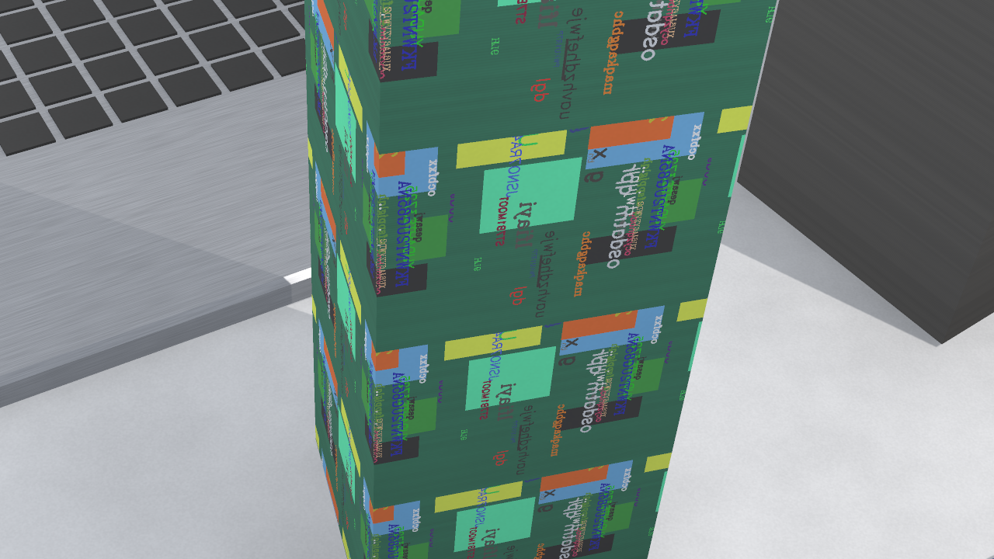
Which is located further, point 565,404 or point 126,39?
point 126,39

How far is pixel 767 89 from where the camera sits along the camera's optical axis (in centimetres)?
47.6

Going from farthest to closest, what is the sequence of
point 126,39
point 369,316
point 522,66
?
point 126,39 → point 369,316 → point 522,66

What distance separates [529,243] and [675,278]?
3.6 cm

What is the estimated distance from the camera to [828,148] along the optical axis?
1.521 feet

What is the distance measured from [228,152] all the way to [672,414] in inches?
8.08

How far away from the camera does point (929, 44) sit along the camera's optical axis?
41.5cm

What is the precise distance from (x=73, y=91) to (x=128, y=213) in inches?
2.53

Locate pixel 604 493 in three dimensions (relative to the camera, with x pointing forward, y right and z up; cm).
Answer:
(35.1, 2.5, -5.0)

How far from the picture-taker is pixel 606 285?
30.1 cm

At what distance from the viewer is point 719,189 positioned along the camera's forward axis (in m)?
0.291

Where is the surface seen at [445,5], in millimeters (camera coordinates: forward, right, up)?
(243, -8, 44)

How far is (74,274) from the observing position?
440mm

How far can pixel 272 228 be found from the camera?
0.459 meters

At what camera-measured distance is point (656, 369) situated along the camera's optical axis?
324 millimetres

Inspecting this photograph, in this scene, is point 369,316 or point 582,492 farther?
point 582,492

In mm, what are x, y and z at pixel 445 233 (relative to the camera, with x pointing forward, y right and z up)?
(278, -10, 9)

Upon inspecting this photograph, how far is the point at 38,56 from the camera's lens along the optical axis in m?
0.511

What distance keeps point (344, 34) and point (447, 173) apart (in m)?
0.033

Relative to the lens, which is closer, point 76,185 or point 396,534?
point 396,534

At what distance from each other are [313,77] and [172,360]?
143mm

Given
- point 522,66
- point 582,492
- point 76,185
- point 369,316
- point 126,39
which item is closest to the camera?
point 522,66

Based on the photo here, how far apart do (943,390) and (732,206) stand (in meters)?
0.095
